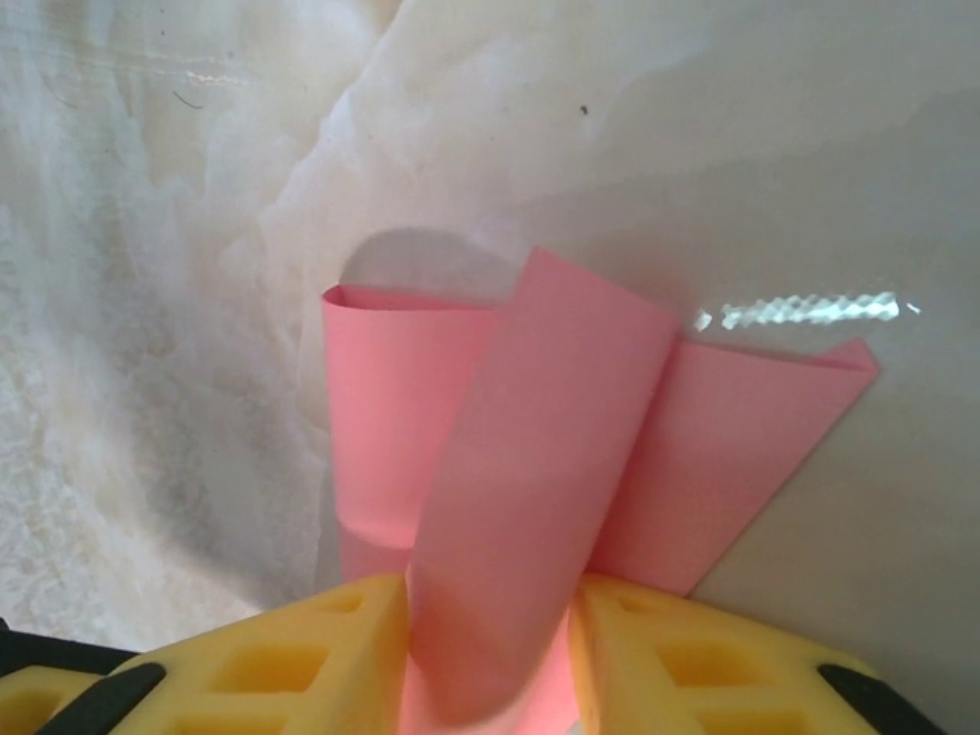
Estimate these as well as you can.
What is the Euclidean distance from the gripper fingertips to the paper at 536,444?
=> approx. 0.03 m
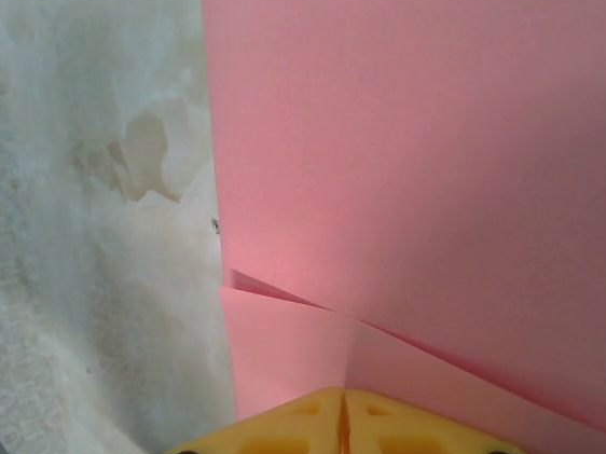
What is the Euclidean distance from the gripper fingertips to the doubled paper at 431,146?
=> approx. 0.06 m
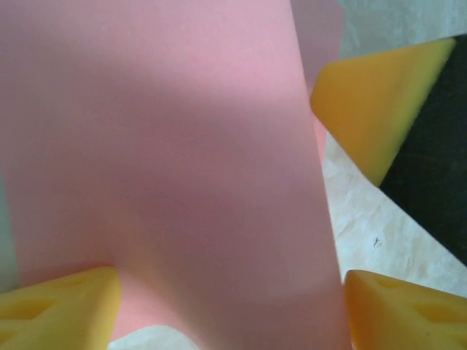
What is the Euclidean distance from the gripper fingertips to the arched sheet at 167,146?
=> approx. 0.05 m
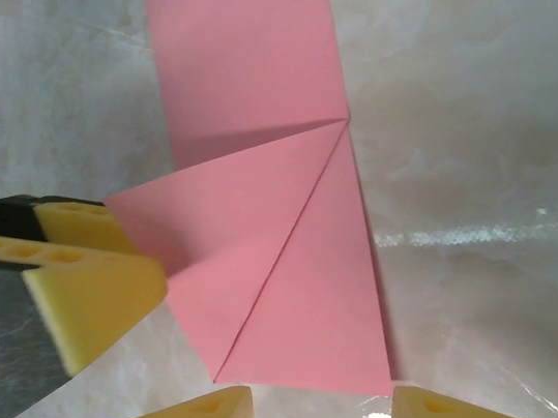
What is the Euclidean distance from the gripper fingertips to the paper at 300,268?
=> approx. 0.06 m
